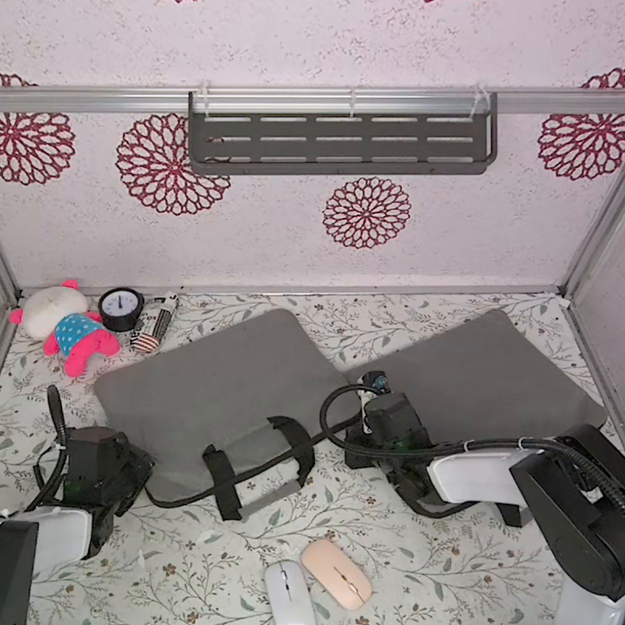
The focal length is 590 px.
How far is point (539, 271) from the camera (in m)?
1.25
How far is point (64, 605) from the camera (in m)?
0.84
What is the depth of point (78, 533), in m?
0.64
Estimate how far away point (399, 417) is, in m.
0.79
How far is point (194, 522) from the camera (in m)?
0.92
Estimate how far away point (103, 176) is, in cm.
107.1
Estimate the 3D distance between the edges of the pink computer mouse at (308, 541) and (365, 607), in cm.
12.1
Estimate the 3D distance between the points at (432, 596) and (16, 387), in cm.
78.7
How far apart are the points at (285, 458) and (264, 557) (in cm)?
16.0
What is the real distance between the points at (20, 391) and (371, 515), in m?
0.66
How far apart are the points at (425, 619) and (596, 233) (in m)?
0.80
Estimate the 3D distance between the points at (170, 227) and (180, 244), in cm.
4.2
